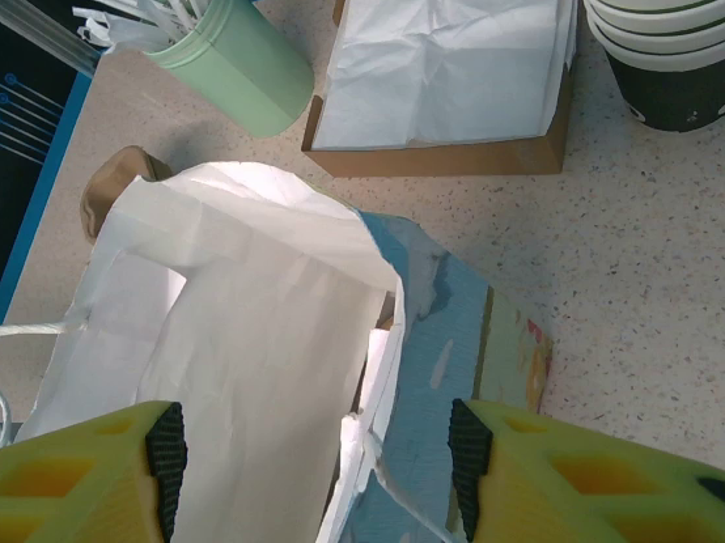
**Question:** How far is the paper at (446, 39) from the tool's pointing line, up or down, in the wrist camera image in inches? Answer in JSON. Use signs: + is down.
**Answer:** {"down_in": -1.2}

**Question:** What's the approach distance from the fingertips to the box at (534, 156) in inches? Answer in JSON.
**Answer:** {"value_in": 11.2}

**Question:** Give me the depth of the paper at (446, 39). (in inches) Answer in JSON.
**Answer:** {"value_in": 16.7}

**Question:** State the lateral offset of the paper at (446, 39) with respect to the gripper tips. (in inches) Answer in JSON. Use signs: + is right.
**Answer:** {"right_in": 4.4}

